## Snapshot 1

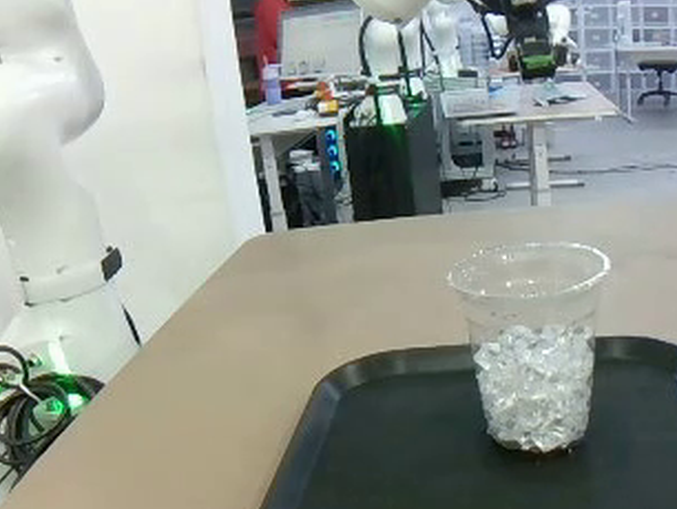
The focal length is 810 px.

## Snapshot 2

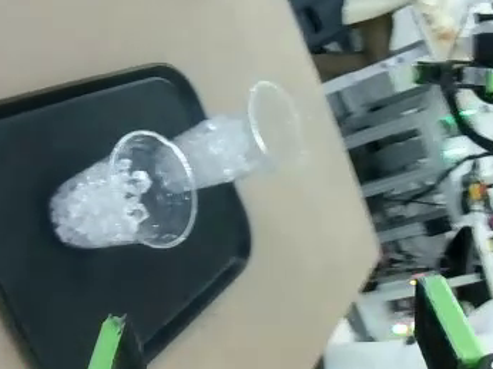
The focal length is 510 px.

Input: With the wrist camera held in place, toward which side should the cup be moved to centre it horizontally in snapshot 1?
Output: Left.
